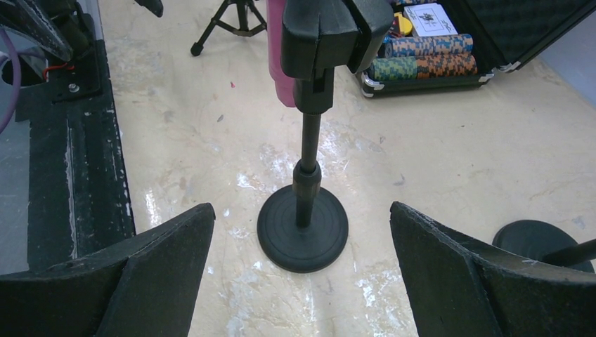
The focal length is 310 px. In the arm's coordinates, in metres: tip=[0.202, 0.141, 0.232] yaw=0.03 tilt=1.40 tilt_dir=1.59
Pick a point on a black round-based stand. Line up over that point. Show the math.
Black round-based stand: at (303, 249)
Where the gripper would land: (295, 307)
Offset right in the picture ≈ 0.008 m
Offset up in the picture ≈ 0.059 m
Picture right, in the arm's axes = (cos(yaw), sin(yaw)) = (cos(0.03), sin(0.03)) = (1.000, 0.030)
Picture up, in the arm's axes = (-sin(yaw), cos(yaw)) = (-0.030, 1.000)
Move = offset right × picture right + offset up × picture up = 0.008 × (1.000, 0.030) + 0.059 × (-0.030, 1.000) = (0.006, 0.059) m
New position = tip + move = (0.202, 0.141) + (0.006, 0.059) = (0.208, 0.200) m
Length of the move = √(0.006² + 0.059²) = 0.059 m
Lined up already (within 0.02 m)? 0.059 ≥ 0.02, so no
